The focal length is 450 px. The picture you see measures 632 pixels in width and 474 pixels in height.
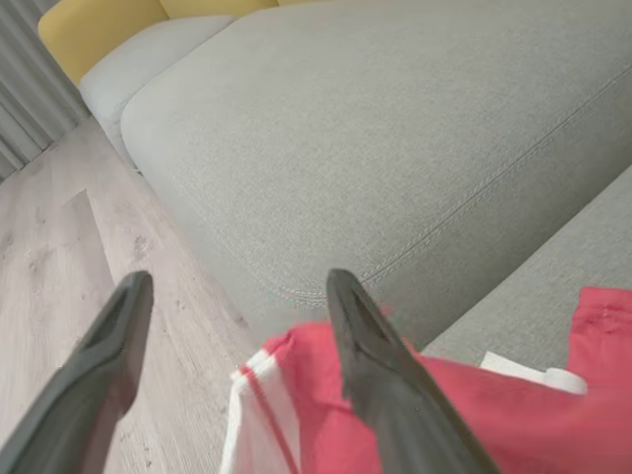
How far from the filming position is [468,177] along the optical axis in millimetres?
424

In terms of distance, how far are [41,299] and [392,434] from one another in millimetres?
1540

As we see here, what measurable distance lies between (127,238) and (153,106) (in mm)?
536

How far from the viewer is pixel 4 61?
2.583m

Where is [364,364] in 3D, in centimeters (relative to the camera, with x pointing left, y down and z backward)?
(-0.9, 2.3, -8.3)

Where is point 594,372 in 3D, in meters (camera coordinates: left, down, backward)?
(-0.127, 0.063, -0.224)

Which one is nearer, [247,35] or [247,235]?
[247,235]

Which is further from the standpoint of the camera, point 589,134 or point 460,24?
point 460,24

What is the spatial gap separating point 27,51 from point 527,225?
3238mm

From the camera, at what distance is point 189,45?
52.55 inches

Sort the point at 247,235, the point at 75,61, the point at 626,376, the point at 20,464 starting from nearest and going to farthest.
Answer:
1. the point at 20,464
2. the point at 626,376
3. the point at 247,235
4. the point at 75,61

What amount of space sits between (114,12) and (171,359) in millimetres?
1984

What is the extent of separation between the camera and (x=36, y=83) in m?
2.724

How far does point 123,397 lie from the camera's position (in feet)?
0.249

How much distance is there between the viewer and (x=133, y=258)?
1257 millimetres

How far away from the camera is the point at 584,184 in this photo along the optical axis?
0.438 m

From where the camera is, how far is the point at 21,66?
8.661 ft

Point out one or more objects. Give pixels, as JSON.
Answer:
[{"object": "garment", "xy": [613, 428]}]
